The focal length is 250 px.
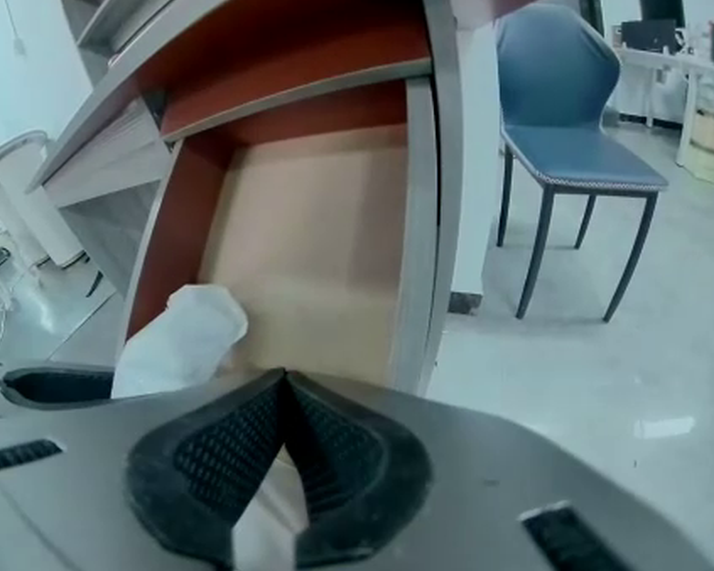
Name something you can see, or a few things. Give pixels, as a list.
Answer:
- blue chair (571, 73)

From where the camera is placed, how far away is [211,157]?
18.5 centimetres

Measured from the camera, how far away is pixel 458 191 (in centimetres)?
14.0

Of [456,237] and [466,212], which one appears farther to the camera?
[466,212]

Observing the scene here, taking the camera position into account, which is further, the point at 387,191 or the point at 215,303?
the point at 387,191

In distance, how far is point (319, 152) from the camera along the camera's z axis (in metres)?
0.182

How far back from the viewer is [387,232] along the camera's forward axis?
0.160 m

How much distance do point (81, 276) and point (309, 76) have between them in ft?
4.557

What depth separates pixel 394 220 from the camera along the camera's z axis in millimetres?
159

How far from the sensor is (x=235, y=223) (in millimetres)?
194

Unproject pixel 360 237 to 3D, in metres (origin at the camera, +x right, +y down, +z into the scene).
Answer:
(0.003, -0.031, 0.164)

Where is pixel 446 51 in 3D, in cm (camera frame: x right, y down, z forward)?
(4.7, -9.9, 8.6)

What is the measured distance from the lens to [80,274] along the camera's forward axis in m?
0.753

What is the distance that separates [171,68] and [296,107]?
0.093m

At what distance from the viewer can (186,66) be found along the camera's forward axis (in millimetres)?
101

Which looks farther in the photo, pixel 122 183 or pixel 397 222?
pixel 122 183

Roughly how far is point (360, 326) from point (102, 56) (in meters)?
1.014

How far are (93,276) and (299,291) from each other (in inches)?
47.78
